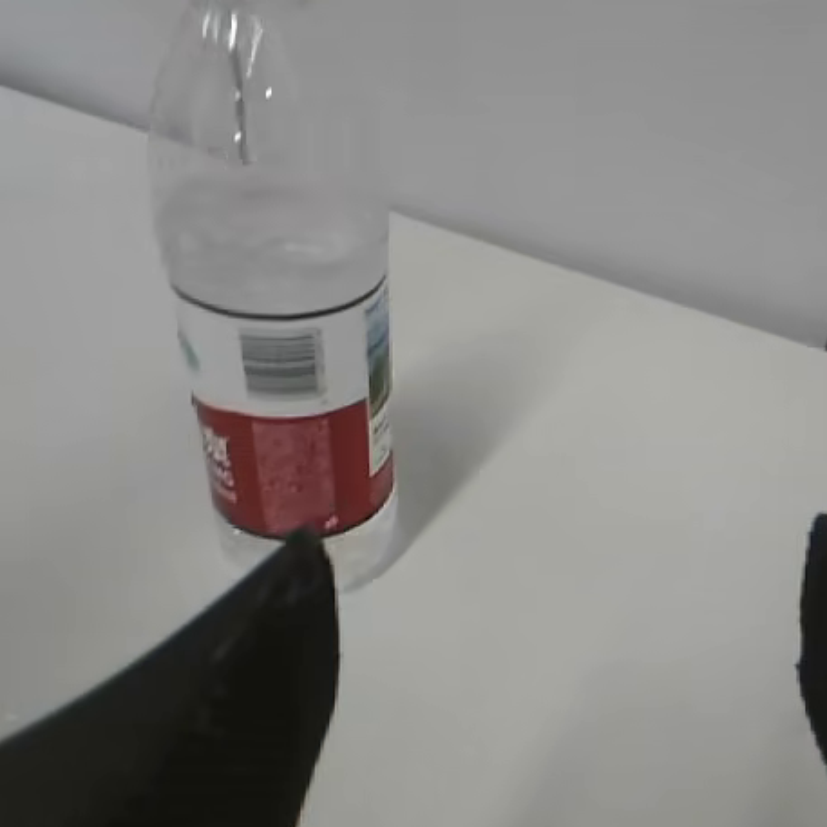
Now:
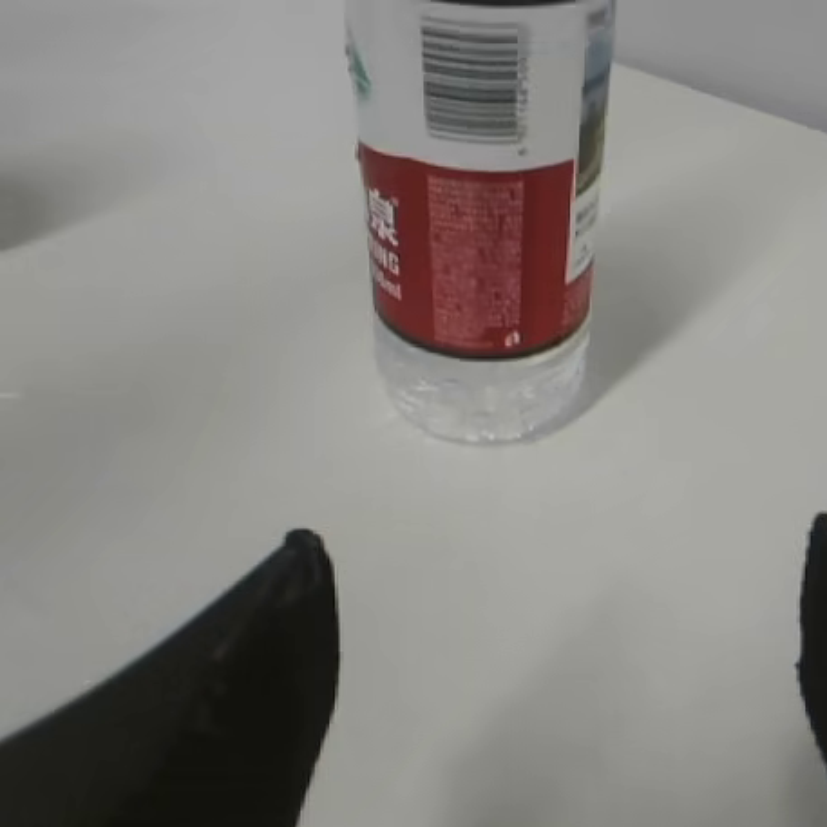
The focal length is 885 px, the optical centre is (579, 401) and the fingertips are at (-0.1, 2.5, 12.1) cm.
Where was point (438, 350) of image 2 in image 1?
[270, 536]
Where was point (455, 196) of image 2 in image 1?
[274, 434]
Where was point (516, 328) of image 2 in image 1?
[334, 514]
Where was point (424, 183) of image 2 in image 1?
[249, 427]
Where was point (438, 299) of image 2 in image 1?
[267, 502]
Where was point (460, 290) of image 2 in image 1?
[284, 495]
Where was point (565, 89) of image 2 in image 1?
[353, 357]
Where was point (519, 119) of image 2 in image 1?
[320, 382]
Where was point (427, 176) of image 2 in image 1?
[252, 423]
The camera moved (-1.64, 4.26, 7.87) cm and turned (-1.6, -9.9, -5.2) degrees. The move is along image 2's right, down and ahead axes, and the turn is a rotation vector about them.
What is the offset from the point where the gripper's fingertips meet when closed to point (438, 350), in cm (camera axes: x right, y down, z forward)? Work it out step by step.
Same point in image 1: (270, 536)
Lens distortion: small
Without the rotation = (270, 536) rotated by (1.6, 9.9, 5.2) degrees = (425, 485)
Parallax in y = 485 − 350 = 135 px
Pixels from centre = 485 − 401 = 84 px
Depth = (focal length × move down − pixels from centre × move ahead) / parallax = (885 × 4.26 − 84 × 7.87) / 135 = (3770.1 − 661.08) / 135 = 3109.02 / 135 = 23.0 cm
Right of the camera = (x − centre x) × depth / focal length = (438 − 579) × 23.0 / 885 = -3.7 cm
Down from the camera = (y − centre y) × depth / focal length = (350 − 401) × 23.0 / 885 = -1.3 cm
Offset = (right, down, depth) − fingertips = (-3.7, -1.3, 23.0) − (-0.1, 2.5, 12.1) = (-3.6, -3.8, 10.9) cm
Is that point where the fingertips would close? no
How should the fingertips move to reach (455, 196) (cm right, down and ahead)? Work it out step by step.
Same point in image 1: (274, 434)
Lens distortion: small
Without the rotation = (274, 434) rotated by (1.6, 9.9, 5.2) degrees = (436, 389)
Parallax in y = 389 − 196 = 193 px
Pixels from centre = 389 − 401 = -12 px
Depth = (focal length × move down − pixels from centre × move ahead) / parallax = (885 × 4.26 − (-12) × 7.87) / 193 = (3770.1 − (-94.44)) / 193 = 3864.54 / 193 = 20.0 cm
Right of the camera = (x − centre x) × depth / focal length = (455 − 579) × 20.0 / 885 = -2.8 cm
Down from the camera = (y − centre y) × depth / focal length = (196 − 401) × 20.0 / 885 = -4.6 cm
Offset = (right, down, depth) − fingertips = (-2.8, -4.6, 20.0) − (-0.1, 2.5, 12.1) = (-2.7, -7.1, 7.9) cm
Is that point where the fingertips would close? no
